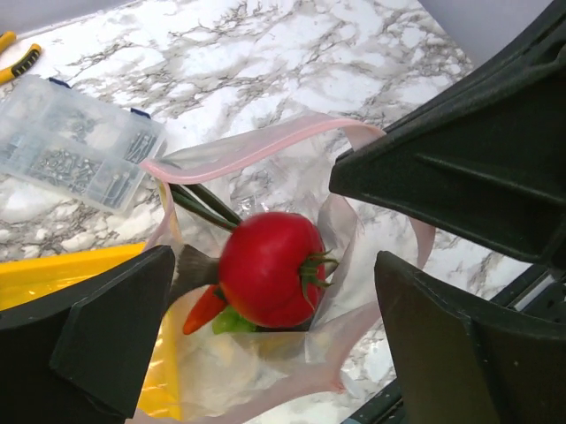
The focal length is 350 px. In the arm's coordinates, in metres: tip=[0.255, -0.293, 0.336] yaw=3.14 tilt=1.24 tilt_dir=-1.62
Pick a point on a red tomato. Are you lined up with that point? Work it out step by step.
Red tomato: at (268, 247)
Spot straight below the gripper: (259, 283)
Error right in the picture ~ 0.004 m
Error up in the picture ~ 0.021 m
Picture right, in the arm's axes = (cos(yaw), sin(yaw)) = (cos(3.14), sin(3.14)) = (-1.000, 0.002)
Picture up, in the arm's axes = (-sin(yaw), cos(yaw)) = (-0.002, -1.000)
Move = error right * picture right + error up * picture up = 0.004 * (-1.000, 0.002) + 0.021 * (-0.002, -1.000) = (-0.004, -0.021) m
Target = tip + move = (0.255, -0.293) + (-0.004, -0.021) = (0.251, -0.314) m
Length of the move = sqrt((-0.004)**2 + (-0.021)**2) = 0.021 m
Lined up (within 0.02 m)? 0.021 >= 0.02, so no
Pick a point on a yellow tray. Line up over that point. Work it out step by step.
Yellow tray: at (30, 278)
Spot straight below the gripper: (259, 283)
Error right in the picture ~ -0.250 m
Error up in the picture ~ 0.038 m
Picture right, in the arm's axes = (cos(yaw), sin(yaw)) = (cos(3.14), sin(3.14)) = (-1.000, 0.002)
Picture up, in the arm's axes = (-sin(yaw), cos(yaw)) = (-0.002, -1.000)
Move = error right * picture right + error up * picture up = -0.250 * (-1.000, 0.002) + 0.038 * (-0.002, -1.000) = (0.250, -0.038) m
Target = tip + move = (0.255, -0.293) + (0.250, -0.038) = (0.505, -0.331) m
Length of the move = sqrt(0.250**2 + (-0.038)**2) = 0.253 m
Lined up before moving (within 0.02 m)? 0.253 >= 0.02, so no
